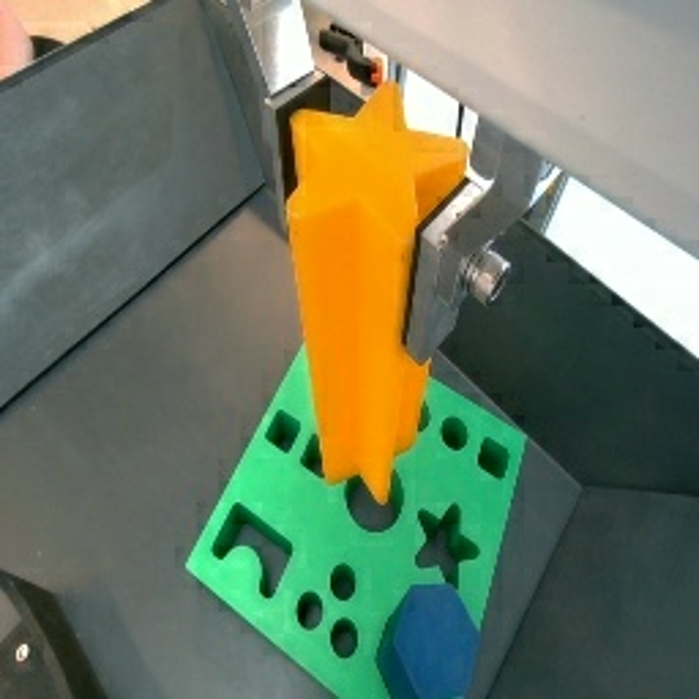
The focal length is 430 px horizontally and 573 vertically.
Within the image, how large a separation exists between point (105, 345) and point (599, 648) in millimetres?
538

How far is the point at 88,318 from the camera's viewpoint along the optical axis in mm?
495

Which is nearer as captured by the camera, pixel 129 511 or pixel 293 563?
pixel 293 563

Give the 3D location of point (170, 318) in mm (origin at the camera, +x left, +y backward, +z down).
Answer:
(207, -514, -28)

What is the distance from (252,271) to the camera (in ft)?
1.801

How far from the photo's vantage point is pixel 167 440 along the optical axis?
45.0 centimetres

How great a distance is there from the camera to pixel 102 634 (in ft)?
1.227

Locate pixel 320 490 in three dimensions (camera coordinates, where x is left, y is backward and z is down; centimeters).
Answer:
(1.9, -38.3, 9.5)

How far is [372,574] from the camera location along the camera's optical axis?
35.4 centimetres

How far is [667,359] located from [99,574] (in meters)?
0.513

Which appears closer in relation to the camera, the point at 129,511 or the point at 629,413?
the point at 629,413

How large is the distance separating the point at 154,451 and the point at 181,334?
112 millimetres

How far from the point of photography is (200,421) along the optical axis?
18.11 inches

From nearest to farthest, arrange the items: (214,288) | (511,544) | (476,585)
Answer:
(476,585) < (511,544) < (214,288)

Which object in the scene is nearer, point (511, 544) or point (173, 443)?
point (511, 544)

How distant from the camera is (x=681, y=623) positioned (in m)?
0.311

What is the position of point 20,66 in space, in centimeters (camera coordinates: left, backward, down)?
(59.8, -78.7, -39.5)

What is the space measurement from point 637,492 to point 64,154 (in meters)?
0.659

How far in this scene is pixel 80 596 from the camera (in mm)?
386

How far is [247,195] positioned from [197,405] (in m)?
0.248

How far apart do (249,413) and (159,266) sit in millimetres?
198

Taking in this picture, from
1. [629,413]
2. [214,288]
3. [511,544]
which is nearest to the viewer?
[629,413]

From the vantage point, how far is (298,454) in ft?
1.298
